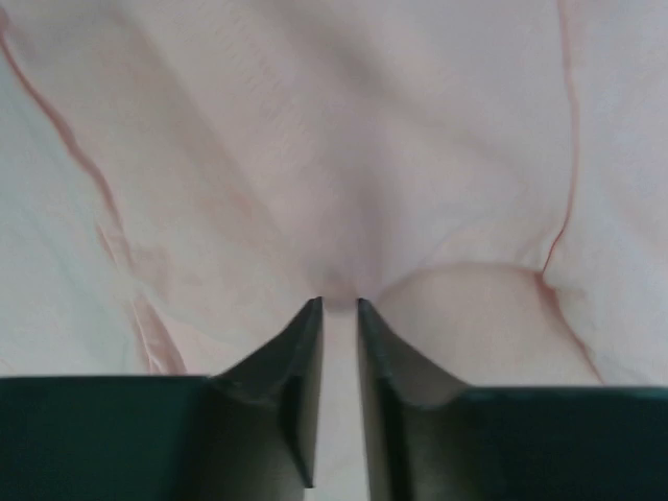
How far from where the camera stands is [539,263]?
0.616 ft

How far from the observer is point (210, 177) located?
0.637ft

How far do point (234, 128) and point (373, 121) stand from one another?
0.207ft

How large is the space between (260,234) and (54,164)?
108 mm

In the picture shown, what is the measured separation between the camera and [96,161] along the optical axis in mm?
198

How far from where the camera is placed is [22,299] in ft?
0.716

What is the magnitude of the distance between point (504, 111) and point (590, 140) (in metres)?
0.038

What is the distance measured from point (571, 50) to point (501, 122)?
0.120 feet

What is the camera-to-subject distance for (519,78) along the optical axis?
0.546 feet

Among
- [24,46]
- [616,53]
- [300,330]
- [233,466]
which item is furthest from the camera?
[24,46]

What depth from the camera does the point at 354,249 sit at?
0.196 m

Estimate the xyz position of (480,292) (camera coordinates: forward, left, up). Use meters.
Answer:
(0.195, -0.066, -0.017)

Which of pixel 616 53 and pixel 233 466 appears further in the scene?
pixel 616 53

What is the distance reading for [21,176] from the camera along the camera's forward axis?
0.200 metres

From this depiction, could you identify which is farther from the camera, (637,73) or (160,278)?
(160,278)

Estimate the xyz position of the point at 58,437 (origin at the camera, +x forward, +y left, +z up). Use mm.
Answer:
(31, 22, -14)

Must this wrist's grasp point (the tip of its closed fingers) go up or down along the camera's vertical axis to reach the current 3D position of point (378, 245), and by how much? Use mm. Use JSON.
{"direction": "up", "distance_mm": 23}

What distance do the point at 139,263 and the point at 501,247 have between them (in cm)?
18.0

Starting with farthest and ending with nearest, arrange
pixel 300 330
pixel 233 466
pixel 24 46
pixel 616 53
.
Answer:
1. pixel 24 46
2. pixel 616 53
3. pixel 300 330
4. pixel 233 466

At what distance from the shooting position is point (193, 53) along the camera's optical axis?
178 mm

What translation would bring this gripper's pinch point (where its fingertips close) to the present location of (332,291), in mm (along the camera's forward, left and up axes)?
(54, 3, 1)

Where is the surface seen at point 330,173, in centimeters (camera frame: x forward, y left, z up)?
(18.7, 0.5, 3.8)

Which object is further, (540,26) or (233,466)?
(540,26)

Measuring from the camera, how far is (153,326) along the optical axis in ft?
0.729

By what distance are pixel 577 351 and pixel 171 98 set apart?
22.6 cm

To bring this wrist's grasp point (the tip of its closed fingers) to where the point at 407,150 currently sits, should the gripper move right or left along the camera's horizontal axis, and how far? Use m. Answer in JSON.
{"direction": "right", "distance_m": 0.030}

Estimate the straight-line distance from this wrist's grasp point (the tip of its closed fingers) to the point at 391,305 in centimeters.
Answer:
5.9
